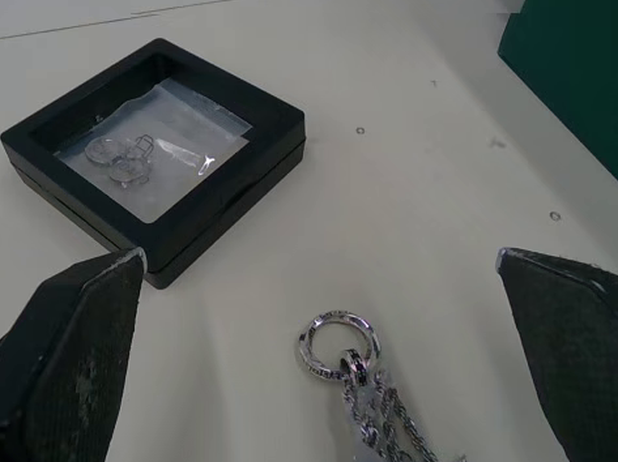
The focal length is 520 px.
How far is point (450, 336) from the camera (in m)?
0.137
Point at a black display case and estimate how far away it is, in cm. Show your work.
Location: (43, 144)
Endpoints: (73, 220), (229, 74)
Span in pixels = √((229 − 73)² + (220 − 74)²) = 214 px
Physical span ≈ 7.0 cm
Depth = focal length × physical span ÷ span in pixels = 520 × 7.0 ÷ 214 = 17.0 cm
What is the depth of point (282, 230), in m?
0.161
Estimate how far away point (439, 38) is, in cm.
22.5
